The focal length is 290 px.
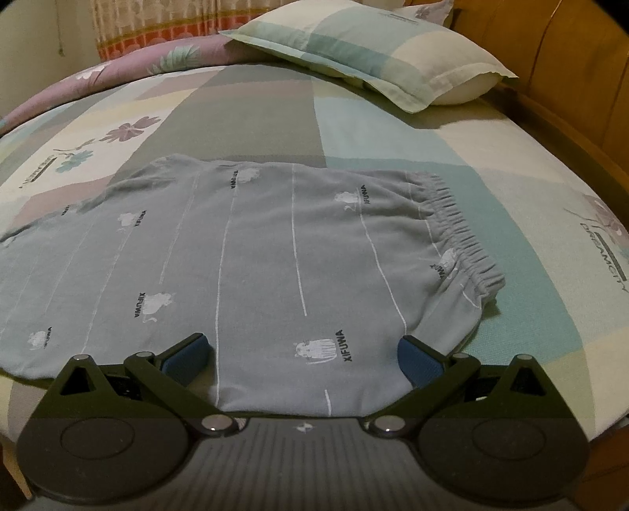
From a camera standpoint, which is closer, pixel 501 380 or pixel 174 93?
pixel 501 380

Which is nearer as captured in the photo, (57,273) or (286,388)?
(286,388)

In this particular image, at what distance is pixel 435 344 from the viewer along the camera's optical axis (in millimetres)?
141

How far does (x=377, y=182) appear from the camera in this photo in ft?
0.72

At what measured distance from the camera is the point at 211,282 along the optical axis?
0.567 feet

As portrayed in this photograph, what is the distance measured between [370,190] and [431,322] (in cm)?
11.3

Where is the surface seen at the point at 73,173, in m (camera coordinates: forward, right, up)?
(0.291, -0.320, 0.132)

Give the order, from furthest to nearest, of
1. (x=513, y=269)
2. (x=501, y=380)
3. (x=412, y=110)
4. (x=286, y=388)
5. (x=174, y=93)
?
(x=174, y=93) > (x=412, y=110) > (x=513, y=269) > (x=286, y=388) > (x=501, y=380)

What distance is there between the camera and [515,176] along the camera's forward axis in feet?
0.95

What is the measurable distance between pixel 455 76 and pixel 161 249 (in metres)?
0.50

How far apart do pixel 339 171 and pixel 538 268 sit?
0.19 metres

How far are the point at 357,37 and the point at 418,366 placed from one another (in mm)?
574

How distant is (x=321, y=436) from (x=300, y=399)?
8.0 centimetres

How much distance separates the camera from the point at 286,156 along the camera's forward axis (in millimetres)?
283

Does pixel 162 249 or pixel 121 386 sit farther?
pixel 162 249

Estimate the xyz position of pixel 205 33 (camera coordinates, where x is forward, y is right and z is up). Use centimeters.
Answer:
(166.0, -80.8, 190.0)

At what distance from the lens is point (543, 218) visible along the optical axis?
0.23 m

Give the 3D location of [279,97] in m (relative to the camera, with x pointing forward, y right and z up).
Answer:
(0.434, -0.045, 0.294)

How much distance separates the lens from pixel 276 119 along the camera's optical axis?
359 mm

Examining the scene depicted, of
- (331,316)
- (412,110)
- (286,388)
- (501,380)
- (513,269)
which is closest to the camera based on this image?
(501,380)

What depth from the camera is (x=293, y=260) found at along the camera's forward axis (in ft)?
0.61

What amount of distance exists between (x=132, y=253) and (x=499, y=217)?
0.31 meters

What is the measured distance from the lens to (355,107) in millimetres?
404
